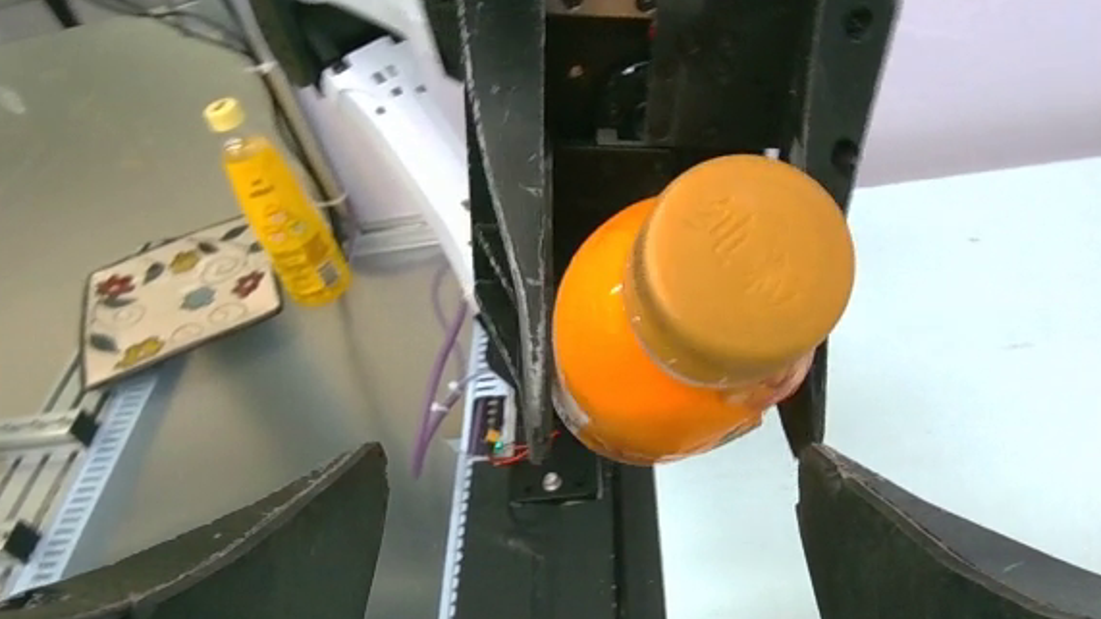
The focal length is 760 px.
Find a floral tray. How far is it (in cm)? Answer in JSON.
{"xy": [205, 286], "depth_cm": 85.5}
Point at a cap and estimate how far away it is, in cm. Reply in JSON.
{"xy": [739, 278], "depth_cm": 13.2}
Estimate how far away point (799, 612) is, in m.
0.51
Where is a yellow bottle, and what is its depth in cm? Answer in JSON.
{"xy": [290, 228], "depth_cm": 74.2}
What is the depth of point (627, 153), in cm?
21.4
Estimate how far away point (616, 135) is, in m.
0.21
